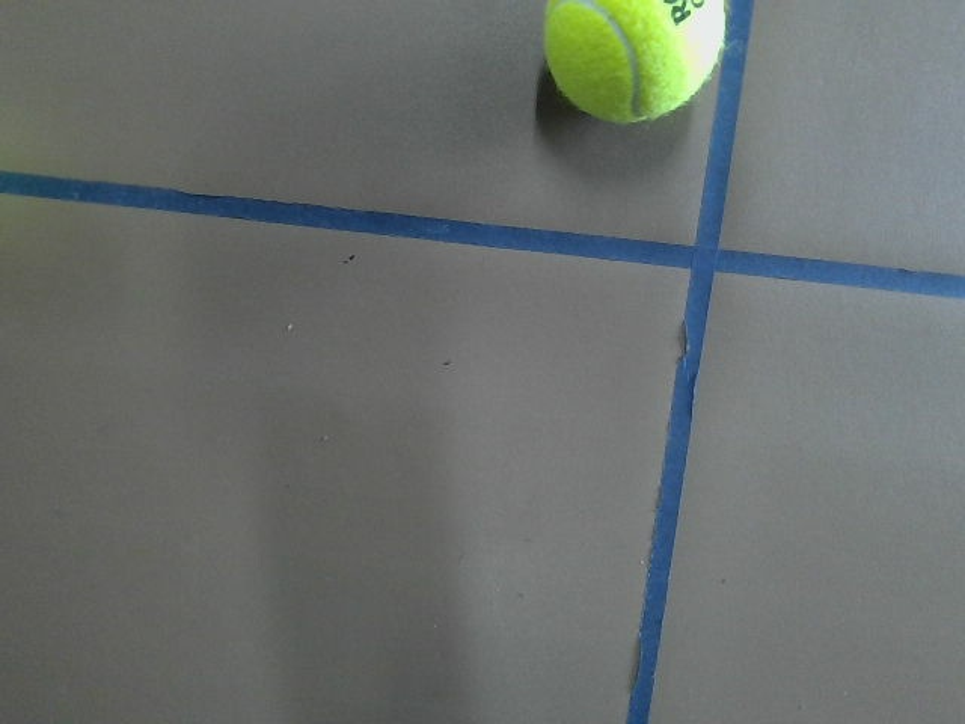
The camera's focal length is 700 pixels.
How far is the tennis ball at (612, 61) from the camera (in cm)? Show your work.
Actual size ≈ 6.6 cm
Opposite edges: (546, 61), (719, 61)
Apparent size = 719 − 546 = 173 px
Distance from the camera = focal length × actual size / apparent size = 700 × 6.6 / 173 = 26.7 cm
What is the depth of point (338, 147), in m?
0.315
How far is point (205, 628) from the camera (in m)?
0.340
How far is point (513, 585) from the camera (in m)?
0.332
